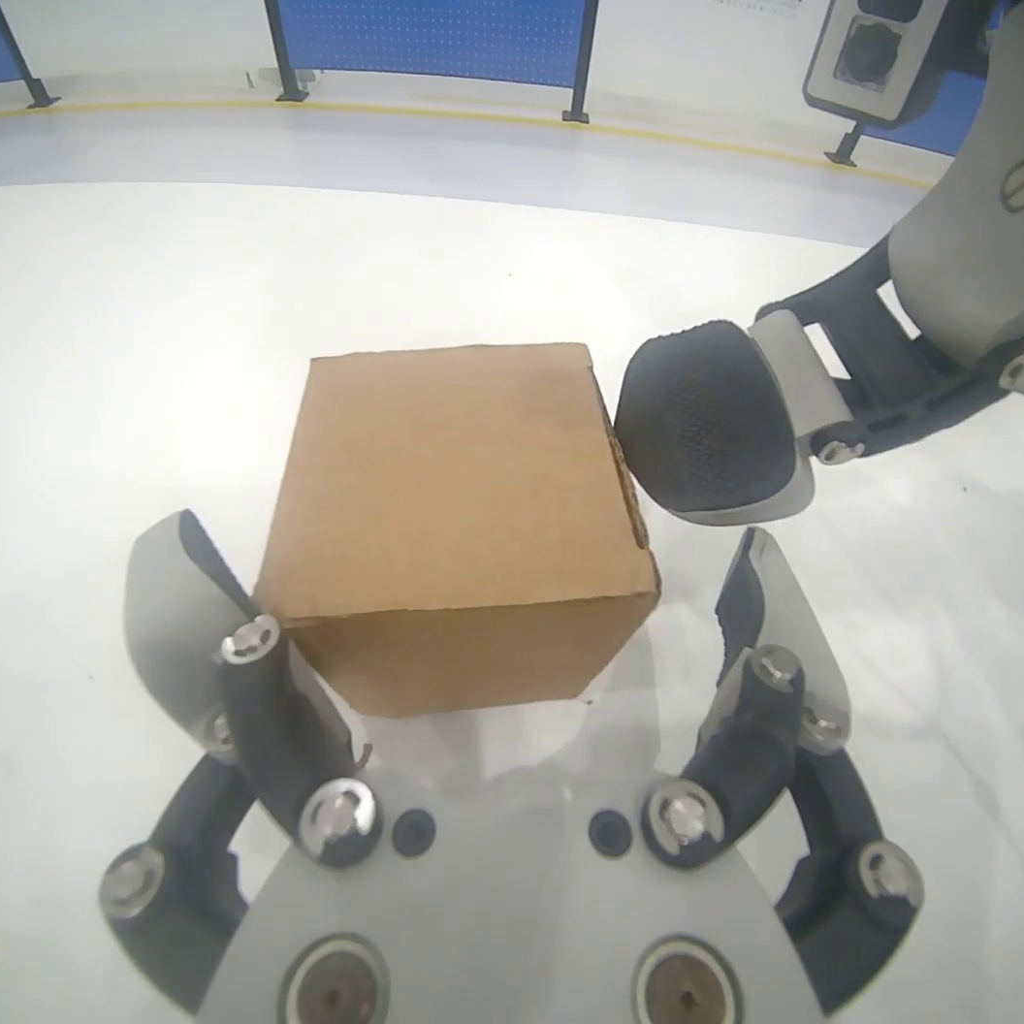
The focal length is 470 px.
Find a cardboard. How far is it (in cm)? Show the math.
Position in the image: (457, 553)
Edge pixels: (267, 548), (635, 506)
Size in the image = √((635 − 267)² + (548 − 506)²) = 370 px
Real size ≈ 8.0 cm
Depth = focal length × real size / size in the image = 470 × 8.0 / 370 = 10.2 cm
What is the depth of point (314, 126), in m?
2.075
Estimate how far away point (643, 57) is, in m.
2.083
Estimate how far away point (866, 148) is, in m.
2.266
